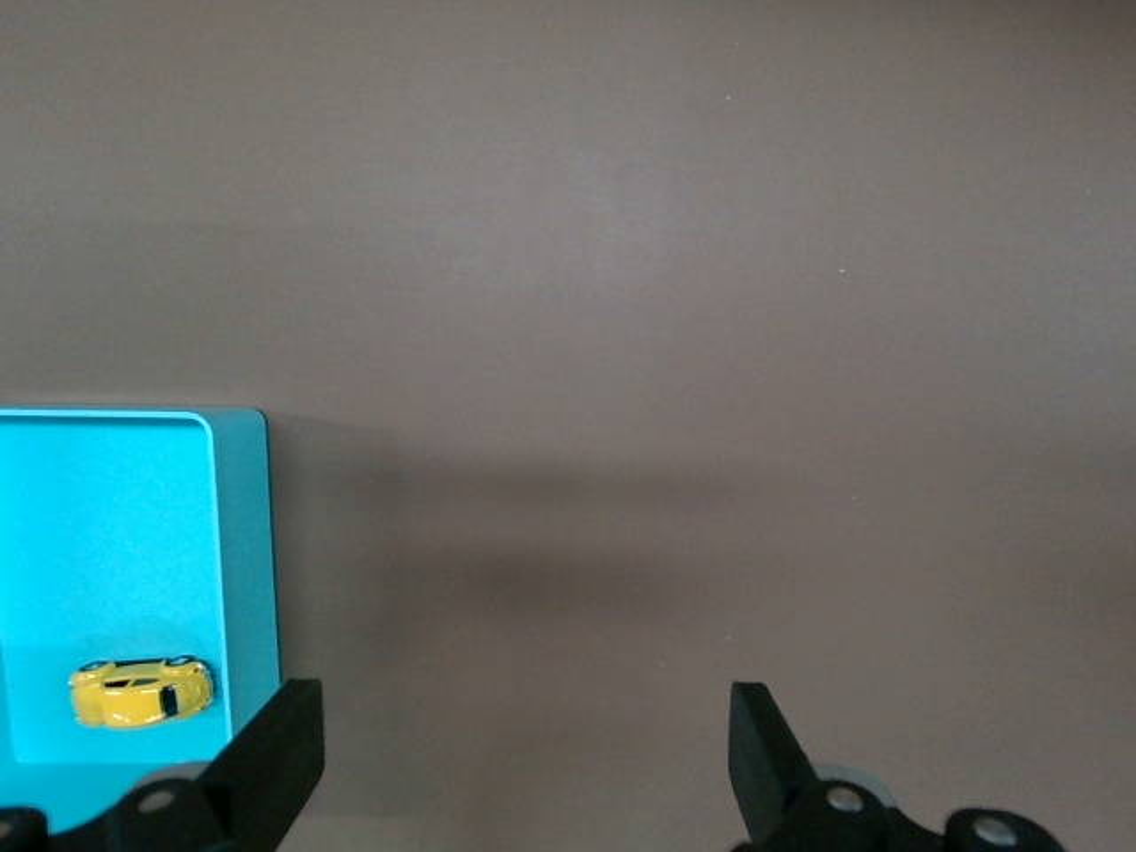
A gripper closing on the yellow beetle car needs an opening of about 5.0 cm.
In this image, the depth of the yellow beetle car is roughly 52.3 cm.
